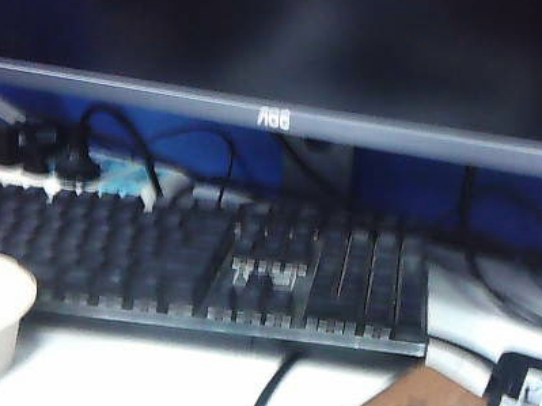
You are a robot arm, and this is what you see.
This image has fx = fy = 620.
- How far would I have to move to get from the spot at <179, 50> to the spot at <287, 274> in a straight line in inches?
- About 6.8 in.
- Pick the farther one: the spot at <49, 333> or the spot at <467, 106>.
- The spot at <49, 333>.
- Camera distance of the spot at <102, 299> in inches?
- About 16.1 in.
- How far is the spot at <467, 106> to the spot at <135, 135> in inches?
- About 14.1 in.
